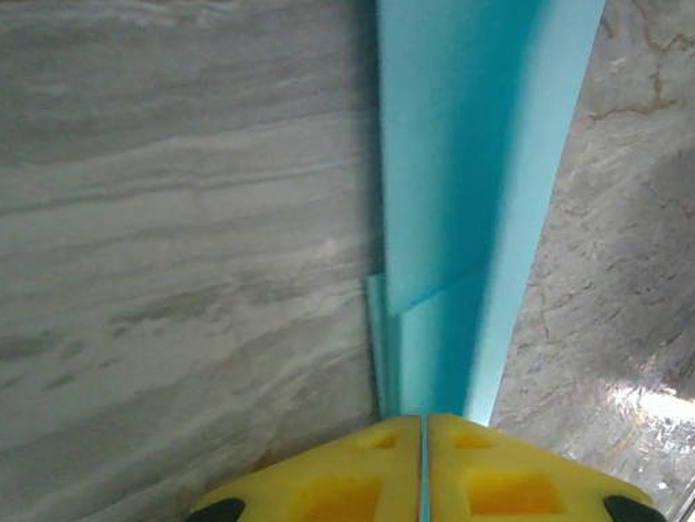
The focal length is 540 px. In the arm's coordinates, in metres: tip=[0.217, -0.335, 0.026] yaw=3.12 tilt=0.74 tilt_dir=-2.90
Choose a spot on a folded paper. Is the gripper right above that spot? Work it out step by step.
Folded paper: pixel (463, 118)
Going straight down, the gripper lands at: (382, 415)
Error right in the image ≈ 0.019 m
Error up in the image ≈ 0.054 m
Image right, in the arm's axes = (cos(yaw), sin(yaw)) = (cos(3.12), sin(3.12)) = (-1.000, 0.022)
Image up, in the arm's axes = (-sin(yaw), cos(yaw)) = (-0.022, -1.000)
Move = error right · image right + error up · image up = 0.019 · (-1.000, 0.022) + 0.054 · (-0.022, -1.000) = (-0.020, -0.054) m
New position = tip + move = (0.217, -0.335) + (-0.020, -0.054) = (0.197, -0.389) m
Length of the move = √((-0.020)² + (-0.054)²) = 0.058 m
Lined up (within 0.02 m)? 0.058 ≥ 0.02, so no
